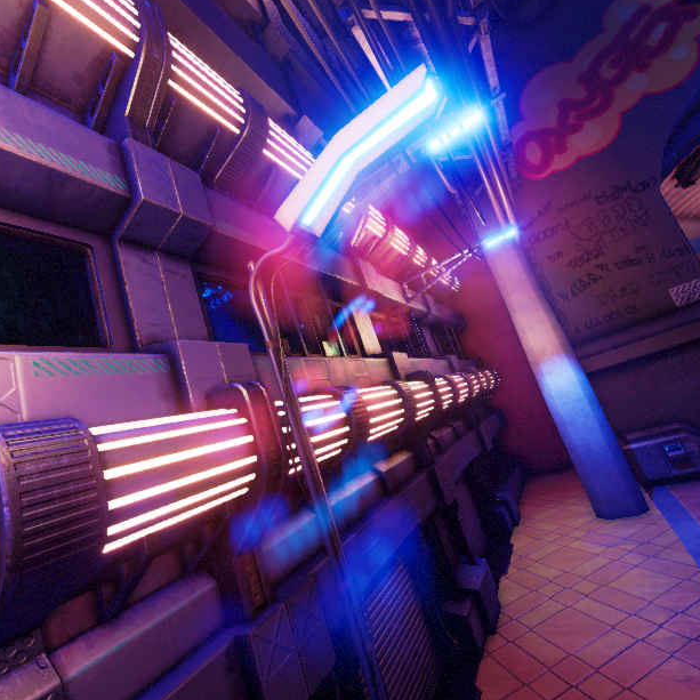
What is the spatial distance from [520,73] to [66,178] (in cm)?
1715

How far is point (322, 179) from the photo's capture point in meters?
2.57

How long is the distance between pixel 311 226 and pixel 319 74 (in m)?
12.5

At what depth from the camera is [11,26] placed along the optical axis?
10.9ft

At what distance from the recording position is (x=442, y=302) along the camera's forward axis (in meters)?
16.7

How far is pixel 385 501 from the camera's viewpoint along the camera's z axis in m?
5.66

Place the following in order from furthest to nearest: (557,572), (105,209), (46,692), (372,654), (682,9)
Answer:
(682,9)
(557,572)
(105,209)
(372,654)
(46,692)

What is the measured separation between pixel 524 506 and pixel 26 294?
13851 millimetres

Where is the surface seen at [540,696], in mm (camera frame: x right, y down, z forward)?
(2609, 4748, 5006)

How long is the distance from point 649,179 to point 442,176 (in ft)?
31.0

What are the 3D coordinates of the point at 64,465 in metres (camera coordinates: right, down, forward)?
(-1.42, 0.57, 1.79)

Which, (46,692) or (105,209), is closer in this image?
(46,692)

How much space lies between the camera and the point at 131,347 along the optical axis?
11.8 ft

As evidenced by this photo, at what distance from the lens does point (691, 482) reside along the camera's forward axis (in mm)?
10029

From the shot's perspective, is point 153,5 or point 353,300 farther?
point 353,300

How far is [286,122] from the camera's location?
887 cm

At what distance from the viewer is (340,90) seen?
2.82 metres

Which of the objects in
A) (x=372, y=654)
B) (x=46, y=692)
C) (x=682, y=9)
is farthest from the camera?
(x=682, y=9)

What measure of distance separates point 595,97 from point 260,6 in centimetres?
1159

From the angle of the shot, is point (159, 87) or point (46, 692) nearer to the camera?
point (46, 692)

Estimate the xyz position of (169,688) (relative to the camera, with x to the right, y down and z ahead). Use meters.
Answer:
(-1.19, 2.23, 2.36)

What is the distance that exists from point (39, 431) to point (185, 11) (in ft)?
25.3

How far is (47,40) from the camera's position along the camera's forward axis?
3505 mm
